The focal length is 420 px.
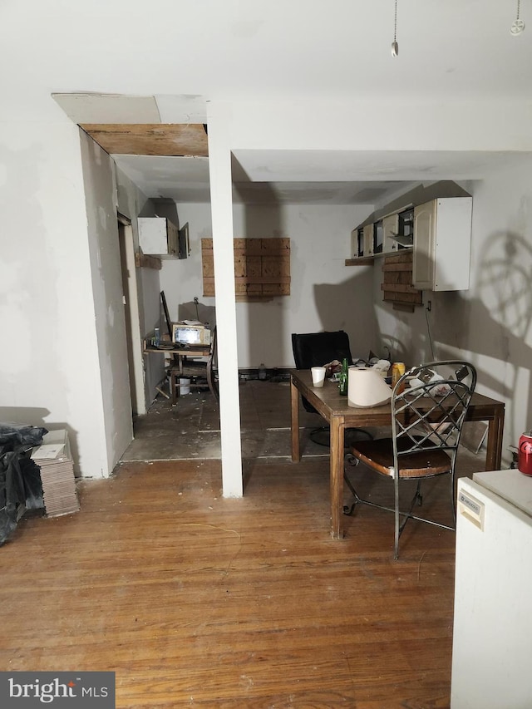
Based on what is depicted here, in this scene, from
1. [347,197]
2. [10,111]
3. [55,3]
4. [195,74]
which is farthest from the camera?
[347,197]

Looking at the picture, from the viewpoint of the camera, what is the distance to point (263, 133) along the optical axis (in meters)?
2.54

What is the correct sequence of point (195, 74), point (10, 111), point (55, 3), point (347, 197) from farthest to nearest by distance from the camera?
1. point (347, 197)
2. point (10, 111)
3. point (195, 74)
4. point (55, 3)

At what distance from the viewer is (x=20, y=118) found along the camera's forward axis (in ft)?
8.87

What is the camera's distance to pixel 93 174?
3039mm

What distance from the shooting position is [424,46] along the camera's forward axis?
1.96 m

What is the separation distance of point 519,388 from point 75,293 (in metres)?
3.16

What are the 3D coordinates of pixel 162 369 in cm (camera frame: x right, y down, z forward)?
(-138, 20, 567)

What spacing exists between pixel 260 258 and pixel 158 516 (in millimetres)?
4177

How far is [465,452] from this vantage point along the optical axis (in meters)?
3.43

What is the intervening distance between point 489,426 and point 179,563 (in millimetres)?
1800

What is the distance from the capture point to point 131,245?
4.32 metres

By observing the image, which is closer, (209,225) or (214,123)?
(214,123)

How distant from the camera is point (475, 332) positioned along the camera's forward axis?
3.46 meters

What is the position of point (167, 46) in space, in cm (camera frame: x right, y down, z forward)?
(-45, -140, 193)

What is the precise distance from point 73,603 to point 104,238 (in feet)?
7.92

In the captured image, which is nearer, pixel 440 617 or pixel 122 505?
pixel 440 617

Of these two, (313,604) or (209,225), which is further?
(209,225)

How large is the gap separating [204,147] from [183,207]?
8.77 ft

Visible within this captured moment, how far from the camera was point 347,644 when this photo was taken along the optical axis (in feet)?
5.41

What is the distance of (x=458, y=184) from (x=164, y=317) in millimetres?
3877

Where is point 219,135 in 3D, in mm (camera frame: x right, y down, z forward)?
(-276, -1286, 2500)

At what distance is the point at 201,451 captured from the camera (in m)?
3.56
